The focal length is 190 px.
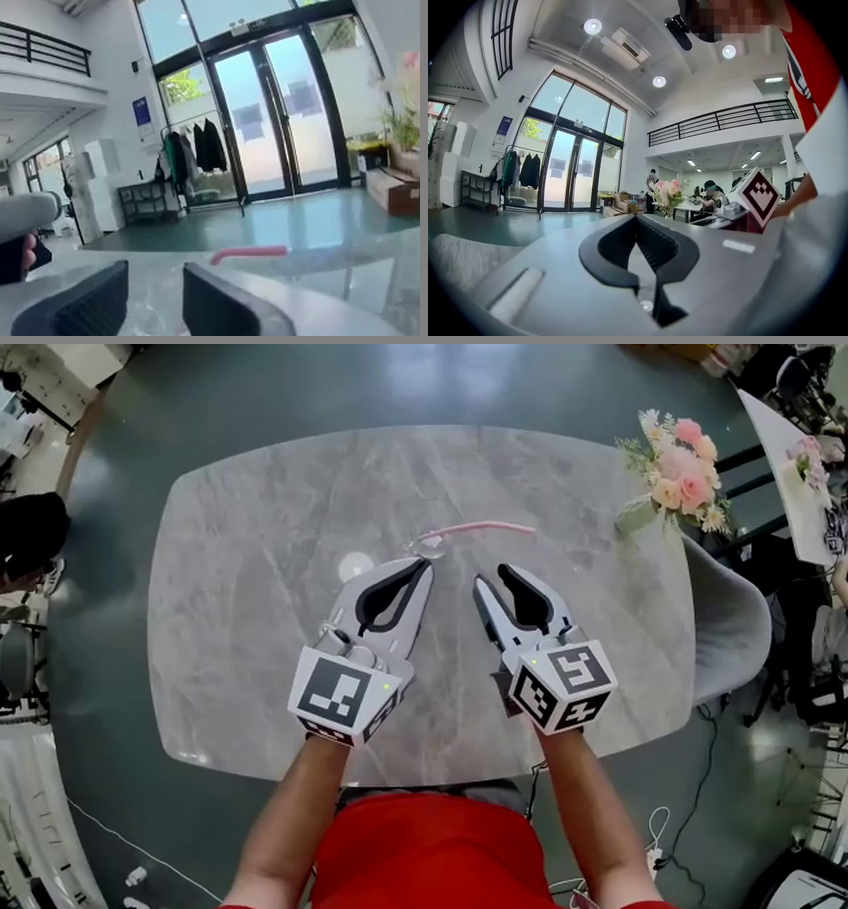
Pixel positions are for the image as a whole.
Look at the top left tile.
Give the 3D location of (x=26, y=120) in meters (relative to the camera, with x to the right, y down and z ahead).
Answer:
(-3.665, -0.996, 2.782)

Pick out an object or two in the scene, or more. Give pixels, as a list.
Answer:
- cup (162, 327)

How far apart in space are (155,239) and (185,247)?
22.14 inches

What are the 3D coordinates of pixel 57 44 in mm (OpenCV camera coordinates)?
(-2600, -2288, 2432)

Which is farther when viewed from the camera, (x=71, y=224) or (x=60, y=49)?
(x=71, y=224)

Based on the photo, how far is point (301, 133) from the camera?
2902 mm

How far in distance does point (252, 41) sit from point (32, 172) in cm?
660.0

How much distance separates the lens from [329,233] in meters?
1.746

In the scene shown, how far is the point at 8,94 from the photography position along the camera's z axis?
1.552 metres

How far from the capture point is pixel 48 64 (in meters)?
2.283

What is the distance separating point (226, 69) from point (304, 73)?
45.95 inches

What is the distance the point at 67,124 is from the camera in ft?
11.348

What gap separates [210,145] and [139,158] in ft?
4.299

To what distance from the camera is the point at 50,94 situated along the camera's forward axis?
7.035 ft

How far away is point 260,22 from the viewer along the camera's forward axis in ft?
8.684

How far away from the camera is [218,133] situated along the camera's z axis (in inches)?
104.80
